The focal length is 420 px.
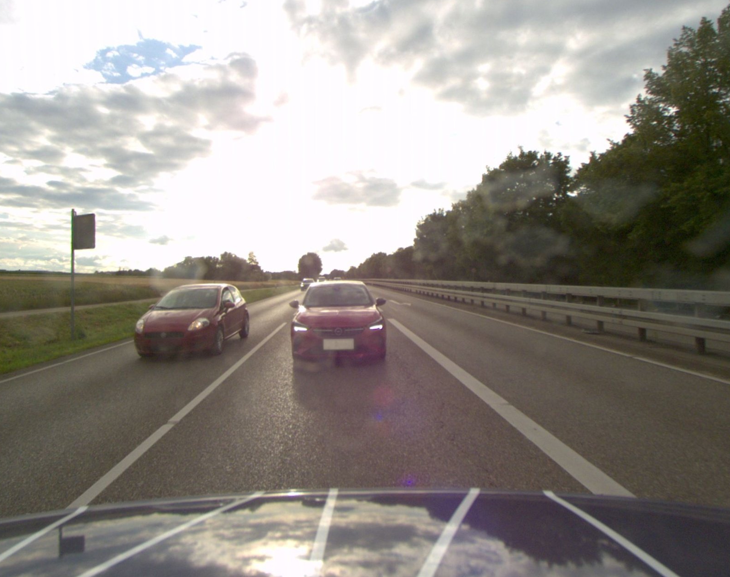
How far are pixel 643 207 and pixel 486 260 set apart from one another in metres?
27.8

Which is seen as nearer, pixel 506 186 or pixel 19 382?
pixel 19 382

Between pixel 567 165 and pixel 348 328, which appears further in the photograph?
pixel 567 165

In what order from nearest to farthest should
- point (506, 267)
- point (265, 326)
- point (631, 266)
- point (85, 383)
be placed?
point (85, 383)
point (265, 326)
point (631, 266)
point (506, 267)

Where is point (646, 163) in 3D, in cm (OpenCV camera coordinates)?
(1376, -619, 2160)

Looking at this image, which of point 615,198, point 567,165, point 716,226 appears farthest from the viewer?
point 567,165

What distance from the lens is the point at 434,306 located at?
21184 millimetres

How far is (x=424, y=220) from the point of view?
7493 centimetres

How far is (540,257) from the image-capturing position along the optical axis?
37.2 meters

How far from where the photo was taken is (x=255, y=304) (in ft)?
86.6

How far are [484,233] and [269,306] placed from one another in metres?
26.3

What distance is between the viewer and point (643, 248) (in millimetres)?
26348

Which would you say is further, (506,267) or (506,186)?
(506,267)

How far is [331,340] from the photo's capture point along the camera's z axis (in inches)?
270

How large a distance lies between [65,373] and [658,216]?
26384mm

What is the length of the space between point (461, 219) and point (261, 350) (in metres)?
48.7

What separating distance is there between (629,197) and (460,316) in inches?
536

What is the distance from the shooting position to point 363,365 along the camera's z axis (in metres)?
7.69

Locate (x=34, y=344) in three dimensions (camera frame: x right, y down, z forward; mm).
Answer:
(-9875, 1674, 11754)

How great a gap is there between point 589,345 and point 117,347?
11.2m

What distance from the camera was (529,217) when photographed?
132ft

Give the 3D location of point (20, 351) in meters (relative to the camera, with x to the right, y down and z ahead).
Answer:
(-9.59, 1.74, 10.94)

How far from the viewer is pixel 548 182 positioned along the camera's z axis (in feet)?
130
